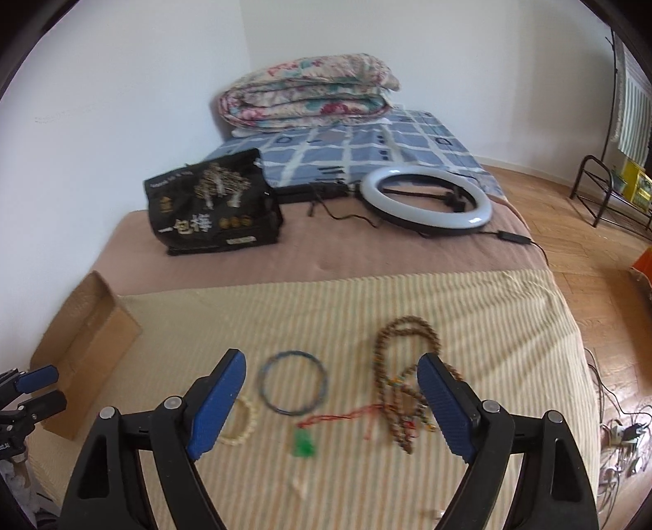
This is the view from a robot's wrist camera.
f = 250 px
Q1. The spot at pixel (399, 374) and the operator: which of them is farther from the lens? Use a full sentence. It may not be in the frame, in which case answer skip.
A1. skip

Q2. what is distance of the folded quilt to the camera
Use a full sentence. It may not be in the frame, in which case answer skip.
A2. In this image, the depth of the folded quilt is roughly 860 millimetres.

